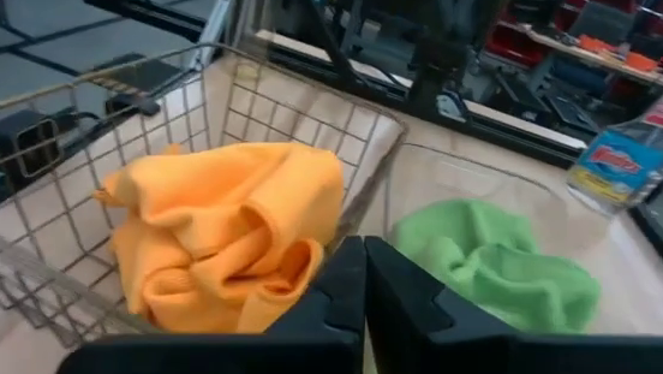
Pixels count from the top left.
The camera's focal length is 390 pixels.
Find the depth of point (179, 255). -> 0.244 meters.
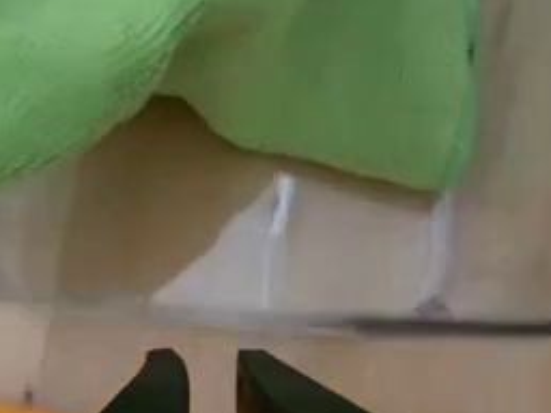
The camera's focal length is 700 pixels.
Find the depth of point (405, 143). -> 0.210 meters.
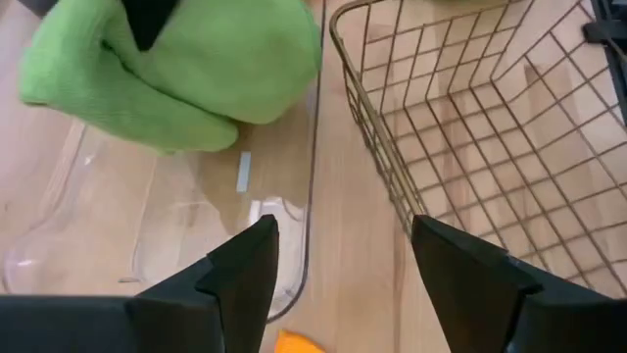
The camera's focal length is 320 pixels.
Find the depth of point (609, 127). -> 0.319 meters.
